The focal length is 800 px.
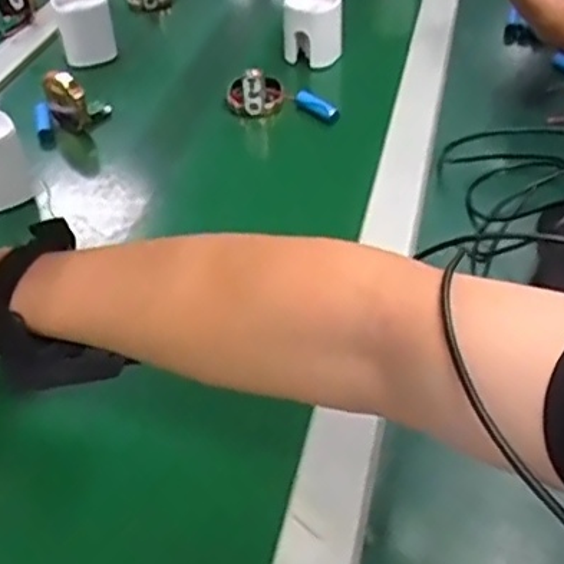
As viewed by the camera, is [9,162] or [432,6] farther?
[432,6]

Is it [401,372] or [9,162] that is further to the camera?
[9,162]

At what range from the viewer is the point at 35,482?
0.481m

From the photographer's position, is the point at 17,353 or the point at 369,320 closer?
the point at 369,320

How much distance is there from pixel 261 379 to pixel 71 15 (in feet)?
2.034

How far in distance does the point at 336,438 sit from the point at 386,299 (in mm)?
164

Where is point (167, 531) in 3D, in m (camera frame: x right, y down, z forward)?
(-0.066, 0.144, 0.472)

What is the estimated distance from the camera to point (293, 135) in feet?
2.544

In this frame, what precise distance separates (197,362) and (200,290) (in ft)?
0.131

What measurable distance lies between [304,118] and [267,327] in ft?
1.493

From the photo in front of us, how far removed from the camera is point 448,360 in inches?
11.64

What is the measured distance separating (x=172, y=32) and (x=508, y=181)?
54.6cm

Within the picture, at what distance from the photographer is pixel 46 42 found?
0.892 metres

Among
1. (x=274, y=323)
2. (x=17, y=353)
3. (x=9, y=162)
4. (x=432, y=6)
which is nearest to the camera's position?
(x=274, y=323)

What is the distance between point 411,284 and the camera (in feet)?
1.075

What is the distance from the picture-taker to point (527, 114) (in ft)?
2.552

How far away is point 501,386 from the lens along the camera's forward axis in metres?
0.282

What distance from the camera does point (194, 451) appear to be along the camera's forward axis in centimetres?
47.9

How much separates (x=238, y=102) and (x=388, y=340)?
508 mm

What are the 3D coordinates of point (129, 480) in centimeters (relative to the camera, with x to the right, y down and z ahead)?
(-8.9, 11.6, 47.9)

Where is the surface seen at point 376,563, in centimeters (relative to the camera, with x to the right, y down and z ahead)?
(5.1, 15.1, 43.5)

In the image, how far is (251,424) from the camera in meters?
0.478

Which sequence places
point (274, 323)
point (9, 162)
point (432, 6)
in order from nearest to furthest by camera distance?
point (274, 323) → point (9, 162) → point (432, 6)
